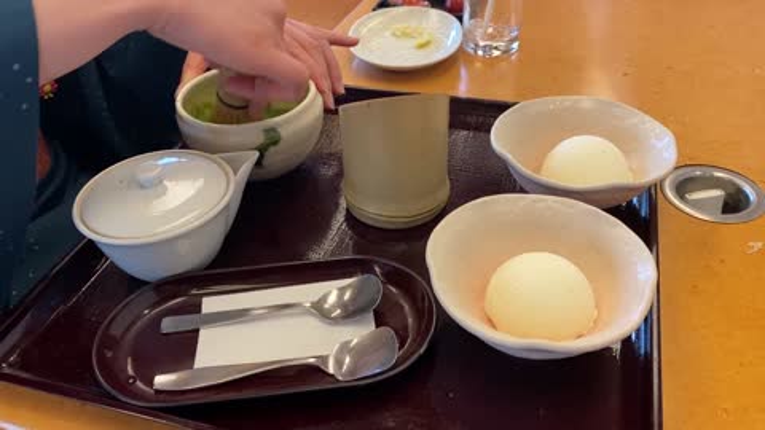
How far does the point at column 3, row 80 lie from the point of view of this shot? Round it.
57 cm
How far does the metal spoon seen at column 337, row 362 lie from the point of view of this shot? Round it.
57 cm
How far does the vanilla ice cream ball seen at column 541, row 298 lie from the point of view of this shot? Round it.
57 cm
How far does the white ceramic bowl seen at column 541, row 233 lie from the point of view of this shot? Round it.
62 cm
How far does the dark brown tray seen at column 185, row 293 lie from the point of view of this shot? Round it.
63 cm
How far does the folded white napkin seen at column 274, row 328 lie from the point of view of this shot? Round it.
60 cm
